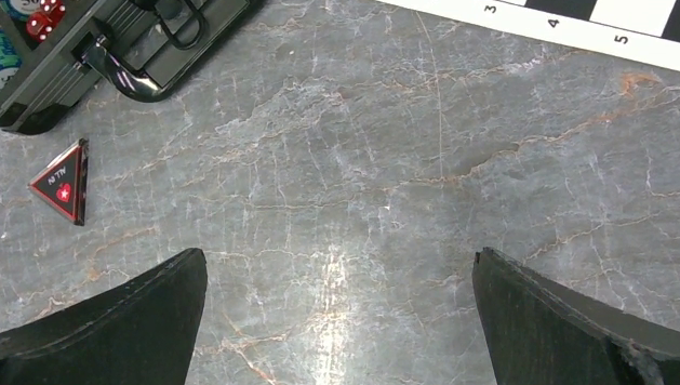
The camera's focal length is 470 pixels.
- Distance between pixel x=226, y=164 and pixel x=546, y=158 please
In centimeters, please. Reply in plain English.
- The distance of pixel x=226, y=164 from pixel x=546, y=158 is about 20.8 centimetres.
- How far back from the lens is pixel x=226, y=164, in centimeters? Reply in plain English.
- In camera coordinates, pixel x=226, y=164 has a depth of 33.1 centimetres.
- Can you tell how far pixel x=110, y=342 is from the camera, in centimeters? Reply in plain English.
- The camera is separated from pixel x=110, y=342 by 8.7 centimetres.
